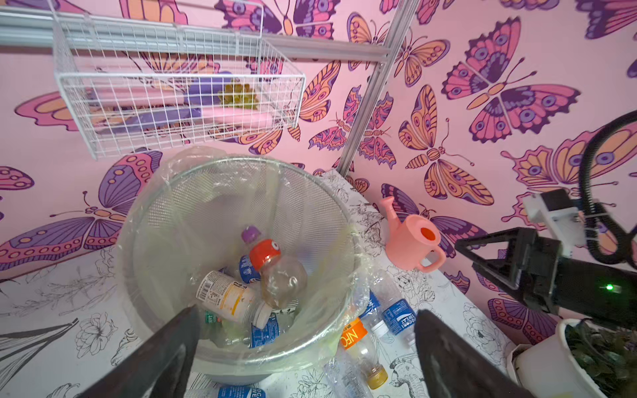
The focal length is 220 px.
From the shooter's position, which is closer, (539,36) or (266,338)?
(266,338)

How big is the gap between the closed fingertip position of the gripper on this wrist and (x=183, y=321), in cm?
4.8

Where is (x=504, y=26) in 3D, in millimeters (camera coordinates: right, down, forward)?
(410, -330, 464)

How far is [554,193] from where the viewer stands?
303 mm

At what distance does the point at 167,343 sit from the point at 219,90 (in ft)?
1.122

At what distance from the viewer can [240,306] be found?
1.202ft

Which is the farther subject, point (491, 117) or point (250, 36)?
point (491, 117)

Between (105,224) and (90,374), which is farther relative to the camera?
(105,224)

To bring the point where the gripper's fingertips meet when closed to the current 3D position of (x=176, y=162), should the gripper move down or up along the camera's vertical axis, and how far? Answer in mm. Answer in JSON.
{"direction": "up", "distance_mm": 89}

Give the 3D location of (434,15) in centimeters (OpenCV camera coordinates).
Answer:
(31.7, -42.1, 55.6)

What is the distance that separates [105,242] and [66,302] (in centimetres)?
12.7

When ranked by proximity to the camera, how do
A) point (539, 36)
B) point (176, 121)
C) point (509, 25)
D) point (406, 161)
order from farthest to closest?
point (406, 161)
point (509, 25)
point (539, 36)
point (176, 121)

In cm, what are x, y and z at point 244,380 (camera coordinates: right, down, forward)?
(-10.0, 27.3, 35.2)

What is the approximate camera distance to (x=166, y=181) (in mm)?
275

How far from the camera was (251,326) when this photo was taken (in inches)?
15.14

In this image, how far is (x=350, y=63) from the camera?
61.4 cm

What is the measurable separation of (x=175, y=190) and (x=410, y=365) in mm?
545

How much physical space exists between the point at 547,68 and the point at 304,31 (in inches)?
19.05

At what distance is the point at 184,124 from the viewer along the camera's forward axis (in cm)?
29.5

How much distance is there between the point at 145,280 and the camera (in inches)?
8.64

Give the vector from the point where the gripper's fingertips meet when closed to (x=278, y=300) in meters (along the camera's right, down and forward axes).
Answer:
(-0.052, 0.123, 0.296)

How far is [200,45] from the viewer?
1.154 feet

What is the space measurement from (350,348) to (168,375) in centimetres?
42.7

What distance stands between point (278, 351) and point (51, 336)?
17.78 inches

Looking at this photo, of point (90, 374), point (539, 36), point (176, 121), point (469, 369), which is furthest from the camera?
point (539, 36)

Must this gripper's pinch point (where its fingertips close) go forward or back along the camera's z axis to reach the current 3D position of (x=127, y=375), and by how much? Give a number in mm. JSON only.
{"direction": "back", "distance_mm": 35}

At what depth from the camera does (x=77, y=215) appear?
1.423 ft
